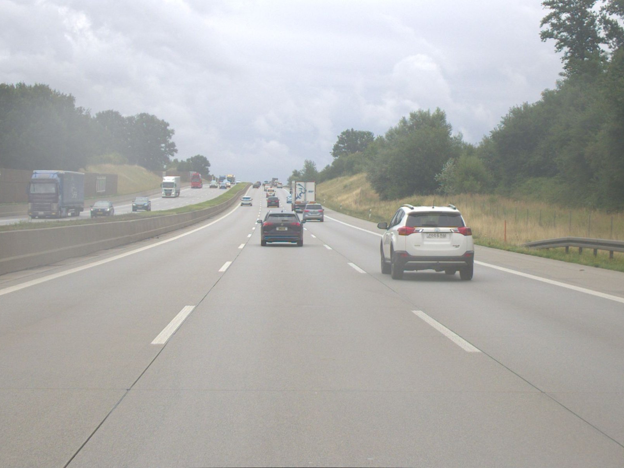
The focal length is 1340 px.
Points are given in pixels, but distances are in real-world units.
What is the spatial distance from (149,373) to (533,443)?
4545mm

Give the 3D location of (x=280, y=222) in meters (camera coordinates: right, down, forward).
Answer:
(-1.24, -0.43, 52.03)

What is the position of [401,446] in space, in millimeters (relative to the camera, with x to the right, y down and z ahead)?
(584, 1381, 8754)

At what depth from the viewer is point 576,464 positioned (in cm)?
816

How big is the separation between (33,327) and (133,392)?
6258 millimetres

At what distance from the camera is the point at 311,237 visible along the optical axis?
5218 centimetres

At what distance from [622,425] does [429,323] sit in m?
8.39

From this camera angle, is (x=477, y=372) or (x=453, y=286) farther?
(x=453, y=286)

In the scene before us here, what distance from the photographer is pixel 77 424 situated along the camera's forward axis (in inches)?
369

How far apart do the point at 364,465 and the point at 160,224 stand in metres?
59.8

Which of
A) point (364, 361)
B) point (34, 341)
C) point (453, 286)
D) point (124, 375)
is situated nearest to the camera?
point (124, 375)

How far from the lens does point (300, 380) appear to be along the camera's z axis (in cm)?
1204

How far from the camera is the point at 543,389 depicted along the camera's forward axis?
11664 mm

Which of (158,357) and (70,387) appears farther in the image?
(158,357)

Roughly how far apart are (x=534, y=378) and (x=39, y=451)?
17.8ft

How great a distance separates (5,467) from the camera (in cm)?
796

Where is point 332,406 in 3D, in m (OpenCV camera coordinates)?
(0.16, 1.34, 10.49)

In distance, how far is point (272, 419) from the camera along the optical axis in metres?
9.77

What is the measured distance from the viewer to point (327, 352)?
14.3 meters

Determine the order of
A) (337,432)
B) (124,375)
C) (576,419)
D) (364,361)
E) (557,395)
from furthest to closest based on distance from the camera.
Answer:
(364,361) > (124,375) > (557,395) > (576,419) > (337,432)

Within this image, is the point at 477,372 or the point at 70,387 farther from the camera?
the point at 477,372

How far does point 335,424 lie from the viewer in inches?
379

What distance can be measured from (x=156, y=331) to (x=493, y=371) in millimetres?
5143
